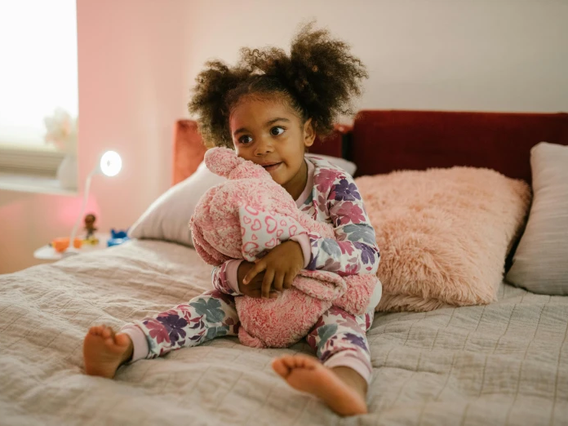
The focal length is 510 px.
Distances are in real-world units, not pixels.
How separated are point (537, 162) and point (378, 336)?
34.3 inches

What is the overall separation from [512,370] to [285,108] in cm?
74

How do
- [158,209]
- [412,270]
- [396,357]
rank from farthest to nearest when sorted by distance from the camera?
[158,209]
[412,270]
[396,357]

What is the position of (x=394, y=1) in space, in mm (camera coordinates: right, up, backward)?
(438, 838, -2011)

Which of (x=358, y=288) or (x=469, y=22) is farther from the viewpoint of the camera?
(x=469, y=22)

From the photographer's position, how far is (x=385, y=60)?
2.05 m

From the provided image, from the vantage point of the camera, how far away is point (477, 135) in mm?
1762

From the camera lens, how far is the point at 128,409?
734 millimetres

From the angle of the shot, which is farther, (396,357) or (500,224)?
(500,224)

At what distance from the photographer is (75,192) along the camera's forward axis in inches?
107

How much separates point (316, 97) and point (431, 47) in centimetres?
94

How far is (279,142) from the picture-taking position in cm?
118

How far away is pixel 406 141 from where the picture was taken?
6.06 ft

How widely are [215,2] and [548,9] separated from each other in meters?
1.40

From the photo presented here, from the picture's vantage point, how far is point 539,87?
6.10ft

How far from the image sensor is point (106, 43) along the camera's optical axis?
2483mm

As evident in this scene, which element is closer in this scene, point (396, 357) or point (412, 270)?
point (396, 357)

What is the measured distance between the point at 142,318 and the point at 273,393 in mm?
470

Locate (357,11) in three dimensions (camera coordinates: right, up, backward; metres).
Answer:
(0.30, 0.82, -2.07)

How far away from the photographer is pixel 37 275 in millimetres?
1368

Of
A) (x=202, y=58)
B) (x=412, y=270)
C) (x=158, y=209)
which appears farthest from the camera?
(x=202, y=58)

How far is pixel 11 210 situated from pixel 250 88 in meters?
2.13

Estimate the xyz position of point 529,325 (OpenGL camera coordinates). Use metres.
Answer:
(0.53, -0.24, -1.09)
